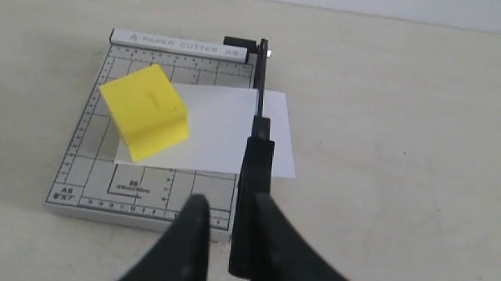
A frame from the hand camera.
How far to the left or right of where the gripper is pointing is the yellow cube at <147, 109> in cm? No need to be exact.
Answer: Left: 7 cm.
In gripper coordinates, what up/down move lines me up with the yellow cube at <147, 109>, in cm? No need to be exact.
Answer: Down: 6 cm.
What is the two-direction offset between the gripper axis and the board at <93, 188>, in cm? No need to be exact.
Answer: Left: 13 cm and down: 13 cm.
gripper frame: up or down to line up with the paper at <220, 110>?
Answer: Down.
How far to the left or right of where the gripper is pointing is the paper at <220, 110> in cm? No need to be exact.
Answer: Left: 1 cm.
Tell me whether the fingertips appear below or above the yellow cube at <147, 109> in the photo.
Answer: Below.
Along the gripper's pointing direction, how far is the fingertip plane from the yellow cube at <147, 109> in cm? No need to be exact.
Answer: 25 cm.
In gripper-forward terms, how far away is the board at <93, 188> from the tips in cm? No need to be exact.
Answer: 24 cm.
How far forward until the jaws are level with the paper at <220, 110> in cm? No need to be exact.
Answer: 32 cm.
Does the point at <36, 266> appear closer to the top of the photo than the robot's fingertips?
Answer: No.
